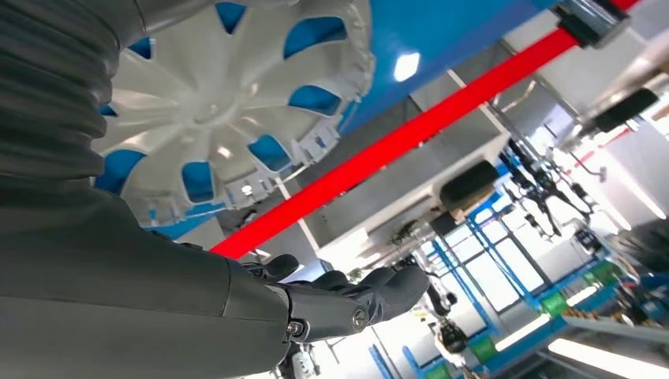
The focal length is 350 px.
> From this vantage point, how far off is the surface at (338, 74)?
That's 45.3 cm.
